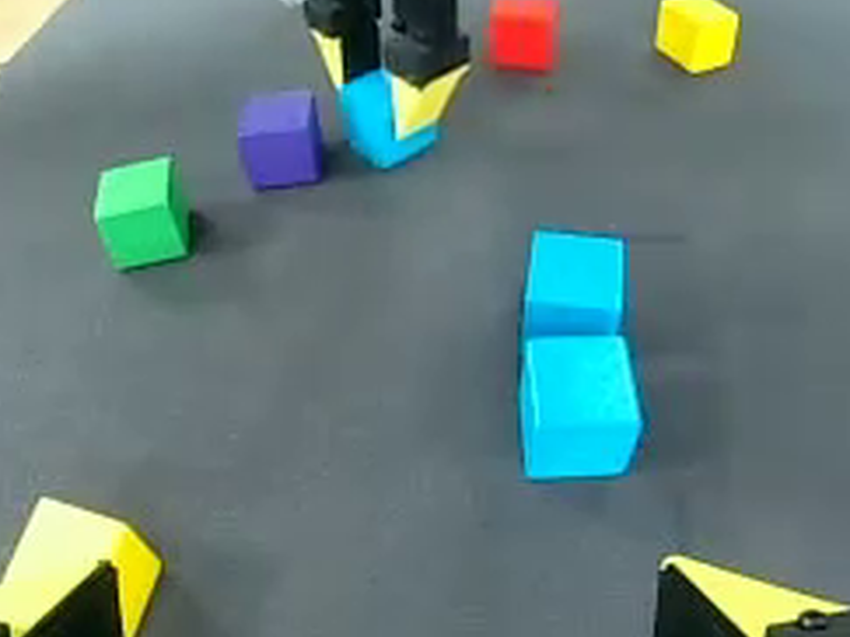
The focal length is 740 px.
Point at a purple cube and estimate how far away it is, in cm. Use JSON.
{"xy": [278, 134], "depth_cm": 28.9}
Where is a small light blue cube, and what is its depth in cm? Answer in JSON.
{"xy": [575, 397], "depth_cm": 19.6}
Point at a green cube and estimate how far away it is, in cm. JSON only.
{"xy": [138, 197], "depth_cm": 26.5}
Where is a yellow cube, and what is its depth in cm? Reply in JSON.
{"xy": [697, 29], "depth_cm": 33.5}
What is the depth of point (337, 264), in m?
0.276
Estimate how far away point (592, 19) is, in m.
0.392
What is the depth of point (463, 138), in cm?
32.3
